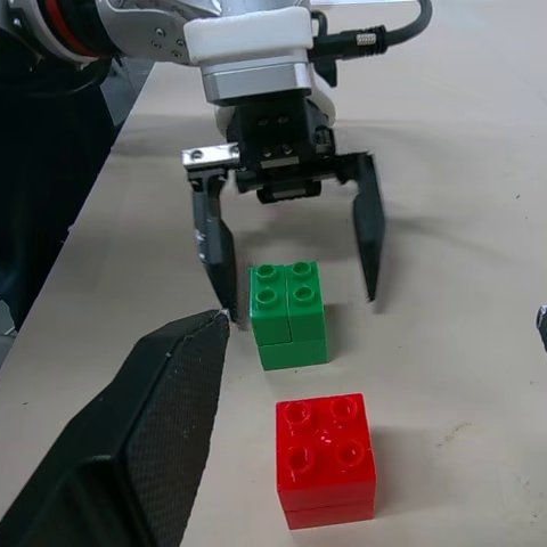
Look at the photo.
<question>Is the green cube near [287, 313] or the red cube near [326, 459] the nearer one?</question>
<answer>the red cube</answer>
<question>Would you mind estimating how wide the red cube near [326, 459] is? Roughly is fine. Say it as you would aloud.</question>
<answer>three centimetres</answer>
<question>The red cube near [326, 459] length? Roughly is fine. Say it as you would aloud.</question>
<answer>four centimetres</answer>
